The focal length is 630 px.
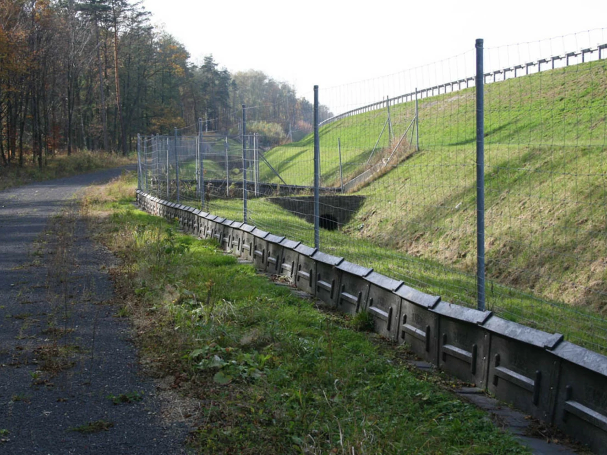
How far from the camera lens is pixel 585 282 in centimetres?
849

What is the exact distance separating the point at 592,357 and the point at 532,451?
67cm

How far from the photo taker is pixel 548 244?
10058 millimetres

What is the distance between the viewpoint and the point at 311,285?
7847mm

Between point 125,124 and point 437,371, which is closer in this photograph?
point 437,371

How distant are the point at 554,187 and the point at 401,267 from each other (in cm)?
511

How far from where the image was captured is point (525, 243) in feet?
33.9

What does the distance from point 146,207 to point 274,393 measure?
58.6 feet

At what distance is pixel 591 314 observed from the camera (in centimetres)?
664

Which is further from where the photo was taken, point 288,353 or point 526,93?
point 526,93

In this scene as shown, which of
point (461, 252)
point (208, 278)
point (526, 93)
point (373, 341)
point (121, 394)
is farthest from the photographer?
point (526, 93)

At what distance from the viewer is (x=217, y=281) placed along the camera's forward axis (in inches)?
307

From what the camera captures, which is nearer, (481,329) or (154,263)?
(481,329)

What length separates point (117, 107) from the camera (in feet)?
210

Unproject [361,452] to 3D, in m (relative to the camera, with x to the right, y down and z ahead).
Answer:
(0.30, 1.15, 3.21)

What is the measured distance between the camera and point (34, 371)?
494 cm

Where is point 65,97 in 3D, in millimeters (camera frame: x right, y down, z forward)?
(-23400, -12837, 61730)

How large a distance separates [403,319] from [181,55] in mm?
74741

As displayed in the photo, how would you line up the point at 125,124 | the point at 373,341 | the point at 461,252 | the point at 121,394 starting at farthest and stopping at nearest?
the point at 125,124, the point at 461,252, the point at 373,341, the point at 121,394

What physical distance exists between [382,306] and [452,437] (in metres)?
2.49

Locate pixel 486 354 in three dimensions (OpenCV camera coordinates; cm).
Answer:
(134, 93, 460)

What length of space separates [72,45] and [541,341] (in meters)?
58.0

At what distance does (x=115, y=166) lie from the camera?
50.5 meters
